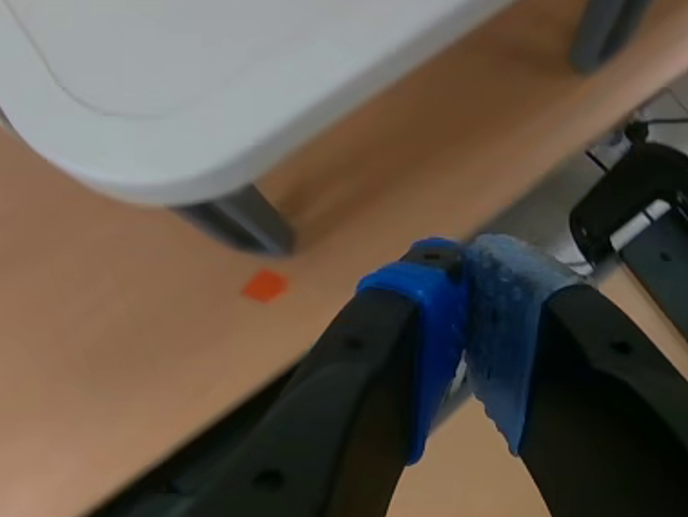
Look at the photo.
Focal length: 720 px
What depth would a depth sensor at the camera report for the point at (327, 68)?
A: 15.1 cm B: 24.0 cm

B

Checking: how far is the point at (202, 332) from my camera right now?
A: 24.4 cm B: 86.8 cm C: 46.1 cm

C

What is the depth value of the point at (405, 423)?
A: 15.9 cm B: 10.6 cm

B

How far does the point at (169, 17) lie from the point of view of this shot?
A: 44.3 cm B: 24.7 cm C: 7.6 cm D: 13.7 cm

B

